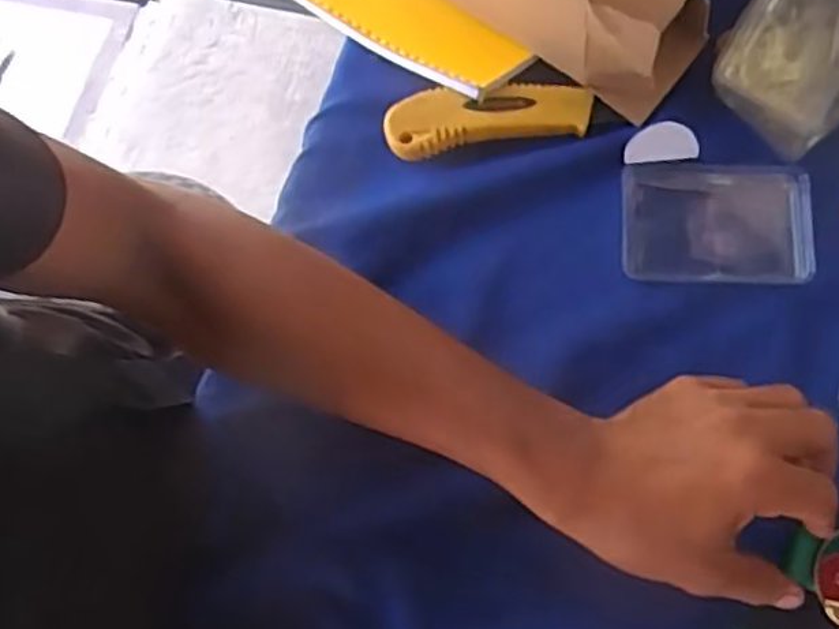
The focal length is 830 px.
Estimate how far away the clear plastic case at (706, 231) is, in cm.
47.7
